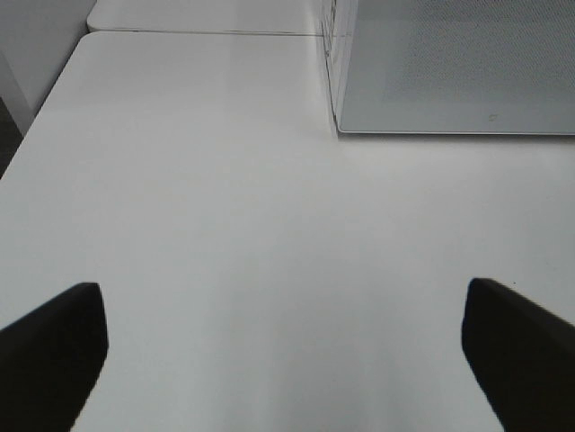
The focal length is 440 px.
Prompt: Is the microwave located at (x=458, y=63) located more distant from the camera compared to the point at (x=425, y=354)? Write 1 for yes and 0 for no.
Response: 1

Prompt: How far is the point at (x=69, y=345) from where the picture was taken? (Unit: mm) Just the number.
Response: 102

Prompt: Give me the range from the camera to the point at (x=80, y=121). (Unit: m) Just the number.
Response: 0.553

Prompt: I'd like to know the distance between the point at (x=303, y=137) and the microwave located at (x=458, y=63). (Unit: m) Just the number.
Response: 0.186

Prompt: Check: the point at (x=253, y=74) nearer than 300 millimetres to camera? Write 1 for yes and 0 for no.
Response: 0

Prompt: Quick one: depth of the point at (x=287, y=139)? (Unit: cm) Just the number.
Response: 53.2

